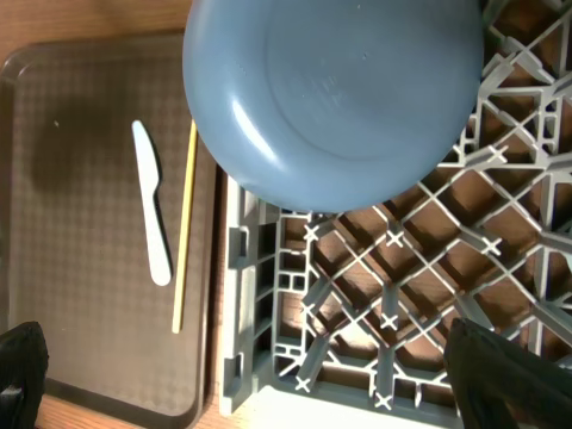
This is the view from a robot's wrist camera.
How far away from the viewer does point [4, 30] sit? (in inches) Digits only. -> 17.3
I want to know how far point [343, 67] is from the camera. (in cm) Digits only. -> 22.1
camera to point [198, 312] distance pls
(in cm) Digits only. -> 38.2
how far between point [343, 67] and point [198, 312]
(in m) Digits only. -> 0.271
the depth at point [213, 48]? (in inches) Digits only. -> 8.3
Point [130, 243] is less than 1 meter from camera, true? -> yes
